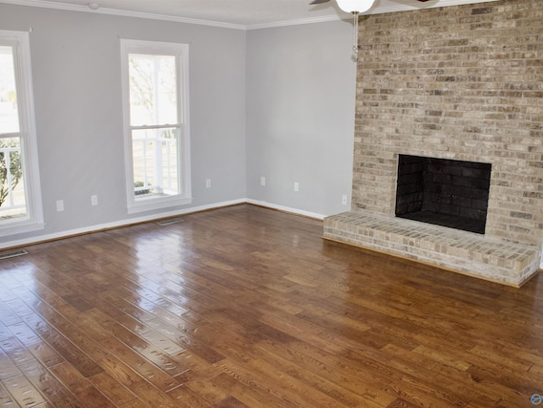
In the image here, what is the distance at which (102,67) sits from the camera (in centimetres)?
518

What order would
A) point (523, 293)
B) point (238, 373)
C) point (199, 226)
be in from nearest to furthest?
point (238, 373), point (523, 293), point (199, 226)

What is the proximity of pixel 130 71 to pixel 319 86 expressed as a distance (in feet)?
7.17

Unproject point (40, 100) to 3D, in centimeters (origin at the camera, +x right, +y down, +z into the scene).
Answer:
(-227, -101, 478)

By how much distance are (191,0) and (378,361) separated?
3.57 m

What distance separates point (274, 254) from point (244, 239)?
0.59 metres

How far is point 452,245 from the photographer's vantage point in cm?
437

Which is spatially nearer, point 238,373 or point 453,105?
point 238,373

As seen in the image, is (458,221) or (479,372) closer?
(479,372)

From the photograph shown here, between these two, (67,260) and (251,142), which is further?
(251,142)

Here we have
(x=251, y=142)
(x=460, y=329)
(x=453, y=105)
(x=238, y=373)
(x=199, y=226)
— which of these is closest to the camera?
(x=238, y=373)

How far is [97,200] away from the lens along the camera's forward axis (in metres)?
5.39

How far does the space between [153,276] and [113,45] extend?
8.68ft

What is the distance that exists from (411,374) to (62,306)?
2436mm

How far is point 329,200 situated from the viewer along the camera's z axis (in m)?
5.94

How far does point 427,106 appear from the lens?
4851 mm

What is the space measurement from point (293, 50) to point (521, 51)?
2.66 meters

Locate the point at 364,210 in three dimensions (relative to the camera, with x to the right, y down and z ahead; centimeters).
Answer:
(104, 8, 553)

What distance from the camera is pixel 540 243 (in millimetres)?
4320

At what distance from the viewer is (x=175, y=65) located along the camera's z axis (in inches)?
231

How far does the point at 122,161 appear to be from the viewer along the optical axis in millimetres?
5519

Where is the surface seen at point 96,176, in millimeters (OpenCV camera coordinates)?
(-1916, -304, 5339)

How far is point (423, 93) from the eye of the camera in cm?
486
